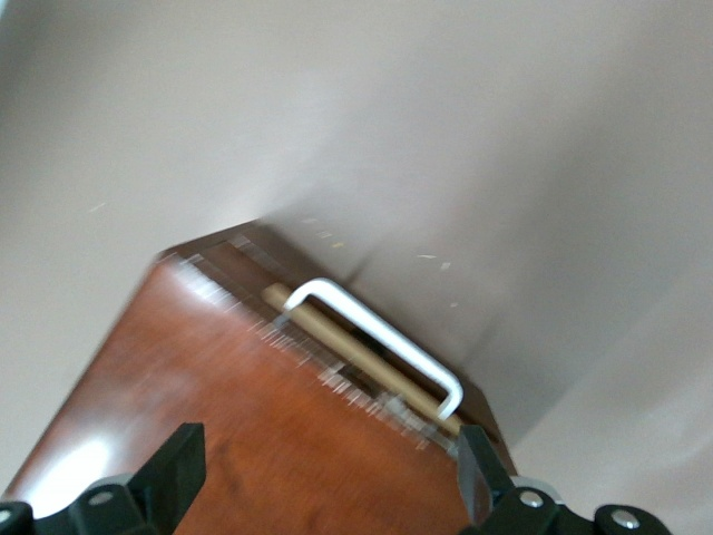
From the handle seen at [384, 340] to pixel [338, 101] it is 268 mm.
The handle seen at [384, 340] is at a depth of 347 mm.
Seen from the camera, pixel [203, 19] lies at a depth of 455 mm.
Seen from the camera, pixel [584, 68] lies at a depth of 440 mm.
